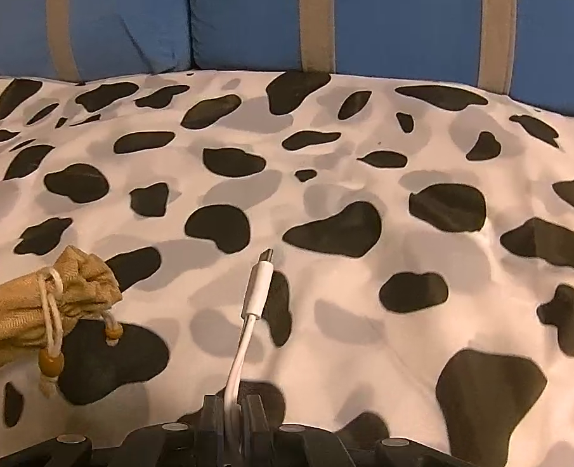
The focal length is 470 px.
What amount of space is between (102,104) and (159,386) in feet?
1.526

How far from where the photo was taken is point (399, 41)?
0.531 metres

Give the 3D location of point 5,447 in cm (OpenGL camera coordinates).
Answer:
(-18.5, -13.8, -25.1)

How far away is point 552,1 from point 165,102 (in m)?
0.487

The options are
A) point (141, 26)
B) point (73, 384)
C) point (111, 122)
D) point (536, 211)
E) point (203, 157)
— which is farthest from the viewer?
point (141, 26)

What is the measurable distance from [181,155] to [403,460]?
0.441 metres

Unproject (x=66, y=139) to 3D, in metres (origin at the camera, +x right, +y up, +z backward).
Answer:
(-0.255, 0.117, -0.511)

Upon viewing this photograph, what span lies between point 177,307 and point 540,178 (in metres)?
0.335

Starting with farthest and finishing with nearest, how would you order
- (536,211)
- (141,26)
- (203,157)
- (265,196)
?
(141,26) → (203,157) → (265,196) → (536,211)

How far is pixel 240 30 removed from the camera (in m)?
0.588

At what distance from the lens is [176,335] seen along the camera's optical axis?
314mm

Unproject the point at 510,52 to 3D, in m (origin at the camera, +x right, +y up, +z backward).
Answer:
(0.268, 0.219, -0.493)

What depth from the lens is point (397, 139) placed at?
0.480 m

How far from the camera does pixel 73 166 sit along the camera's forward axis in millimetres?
473

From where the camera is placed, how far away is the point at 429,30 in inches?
20.18

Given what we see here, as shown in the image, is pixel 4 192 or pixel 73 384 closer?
pixel 73 384

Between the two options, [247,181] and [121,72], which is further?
[121,72]

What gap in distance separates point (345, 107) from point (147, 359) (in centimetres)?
36.1

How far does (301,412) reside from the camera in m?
0.258

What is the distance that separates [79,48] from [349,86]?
39.9 cm

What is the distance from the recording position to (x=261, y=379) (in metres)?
0.279

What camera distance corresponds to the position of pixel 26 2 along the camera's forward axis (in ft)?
1.950
